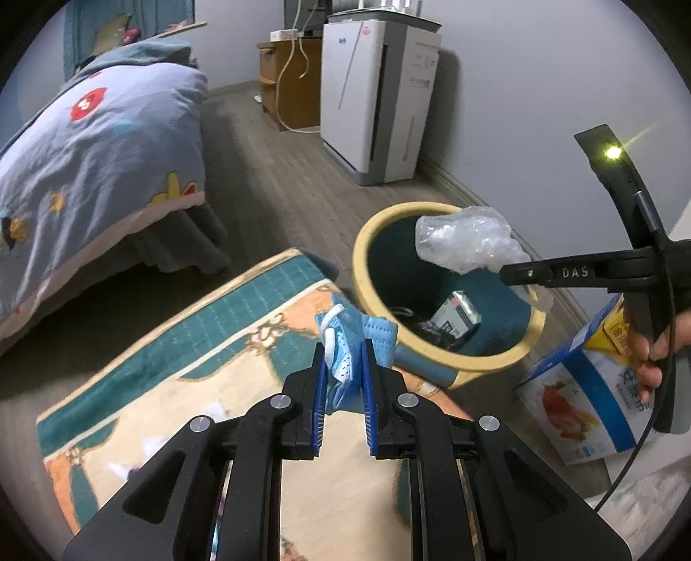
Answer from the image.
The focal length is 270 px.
which is nearer, the surface at (418, 434) or the surface at (488, 404)
Answer: the surface at (418, 434)
Estimate how far from the lens the surface at (176, 260) is.
Answer: ~17.3 inches
which one closer to camera, the surface at (367, 168) or the surface at (202, 381)?
Answer: the surface at (202, 381)
Compute the depth of the surface at (350, 244) in camera coordinates.
Answer: ~27.0 inches
How far does the camera sit from the surface at (321, 159)?
Answer: ~38.3 inches
I need the actual distance from the surface at (321, 159) to the surface at (350, 244), not the on-screen one.
Answer: ~19.6 inches
